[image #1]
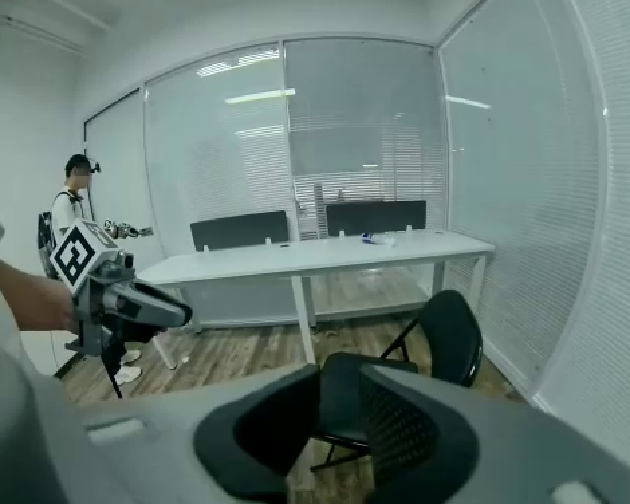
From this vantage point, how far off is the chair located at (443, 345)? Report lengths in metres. About 0.43m
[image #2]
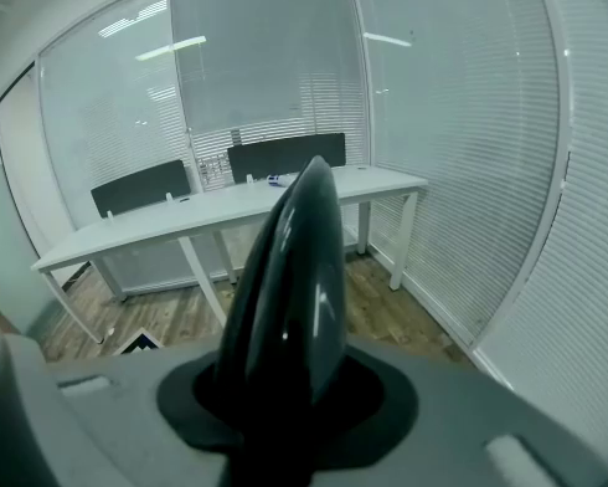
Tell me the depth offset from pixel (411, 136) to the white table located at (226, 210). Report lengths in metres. About -0.18m
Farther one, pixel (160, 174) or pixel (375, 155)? Pixel (375, 155)
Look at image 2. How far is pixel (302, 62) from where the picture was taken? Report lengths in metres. About 0.92m
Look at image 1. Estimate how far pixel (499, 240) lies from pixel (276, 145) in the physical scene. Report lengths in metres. About 1.64m
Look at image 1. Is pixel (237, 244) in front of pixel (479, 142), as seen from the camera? No
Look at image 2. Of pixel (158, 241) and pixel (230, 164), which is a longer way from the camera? Pixel (230, 164)
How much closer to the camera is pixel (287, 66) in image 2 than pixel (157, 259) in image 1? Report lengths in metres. 0.75m
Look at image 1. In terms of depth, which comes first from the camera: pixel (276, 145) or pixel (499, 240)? Pixel (499, 240)
